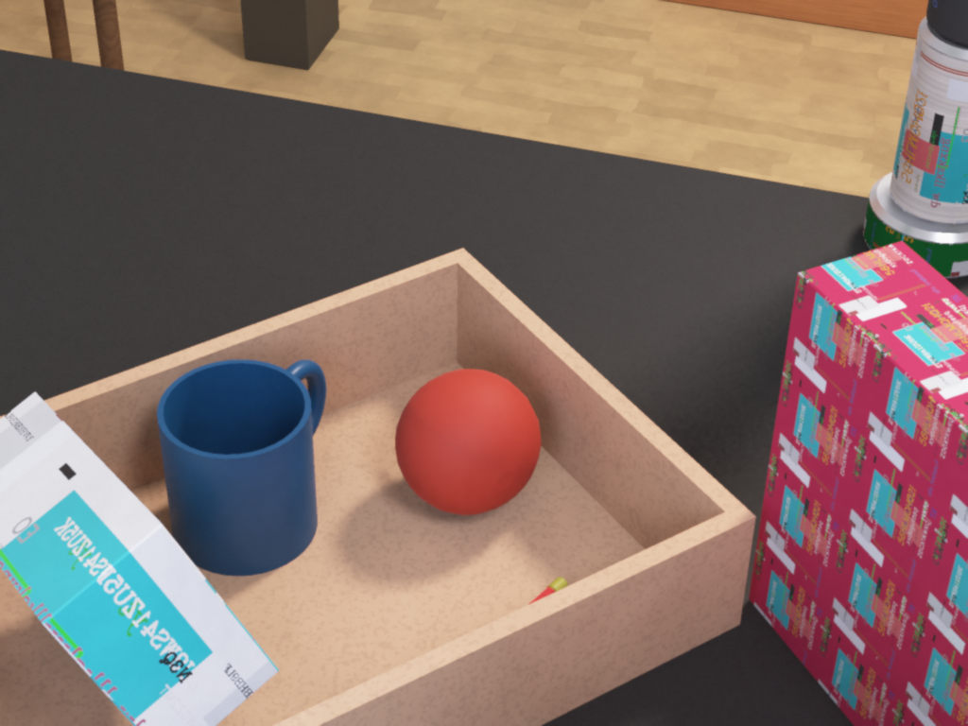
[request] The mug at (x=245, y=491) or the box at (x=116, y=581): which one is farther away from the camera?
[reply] the mug
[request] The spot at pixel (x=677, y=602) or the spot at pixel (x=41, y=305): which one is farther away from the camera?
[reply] the spot at pixel (x=41, y=305)
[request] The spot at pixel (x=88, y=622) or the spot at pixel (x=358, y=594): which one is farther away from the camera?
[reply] the spot at pixel (x=358, y=594)
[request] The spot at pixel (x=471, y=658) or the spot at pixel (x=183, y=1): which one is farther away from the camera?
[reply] the spot at pixel (x=183, y=1)
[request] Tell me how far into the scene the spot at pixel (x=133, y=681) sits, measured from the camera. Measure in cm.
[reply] 76.1 centimeters
